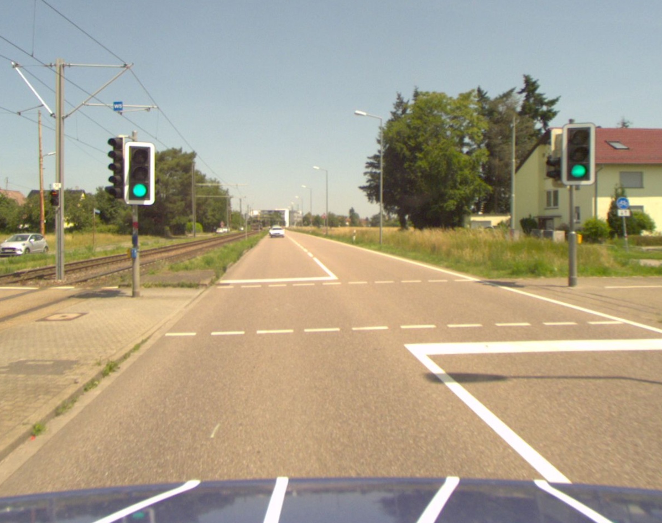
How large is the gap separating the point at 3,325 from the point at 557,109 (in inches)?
2924

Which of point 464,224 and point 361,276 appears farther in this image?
point 464,224

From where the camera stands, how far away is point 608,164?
41.0 metres

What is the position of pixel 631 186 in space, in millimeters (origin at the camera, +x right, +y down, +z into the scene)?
(23658, -6091, 42353)

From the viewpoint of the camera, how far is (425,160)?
5599 cm

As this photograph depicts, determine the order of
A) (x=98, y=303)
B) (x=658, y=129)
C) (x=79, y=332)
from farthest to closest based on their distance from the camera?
1. (x=658, y=129)
2. (x=98, y=303)
3. (x=79, y=332)

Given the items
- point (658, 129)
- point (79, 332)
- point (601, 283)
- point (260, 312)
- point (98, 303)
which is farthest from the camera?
point (658, 129)

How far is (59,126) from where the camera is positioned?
15.7 metres

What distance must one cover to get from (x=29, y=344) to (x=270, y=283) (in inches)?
315

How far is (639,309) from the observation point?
32.7ft

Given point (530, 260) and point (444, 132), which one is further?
point (444, 132)

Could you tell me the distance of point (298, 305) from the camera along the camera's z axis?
10.5 metres

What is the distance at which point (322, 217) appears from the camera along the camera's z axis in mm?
65831

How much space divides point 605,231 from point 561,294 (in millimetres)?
31589

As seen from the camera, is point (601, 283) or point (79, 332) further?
point (601, 283)

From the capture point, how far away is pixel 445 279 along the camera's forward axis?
15383mm

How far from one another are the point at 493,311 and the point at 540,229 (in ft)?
138

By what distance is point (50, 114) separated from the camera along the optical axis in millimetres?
15695

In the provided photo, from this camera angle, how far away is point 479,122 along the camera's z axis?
6749 cm

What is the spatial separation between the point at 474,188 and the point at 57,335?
52619 millimetres

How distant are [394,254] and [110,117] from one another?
15.5 meters

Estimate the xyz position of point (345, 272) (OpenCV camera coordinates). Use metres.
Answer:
(0.43, 0.34, 17.84)

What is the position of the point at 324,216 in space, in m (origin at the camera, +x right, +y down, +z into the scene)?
(-1.07, -6.07, 66.24)
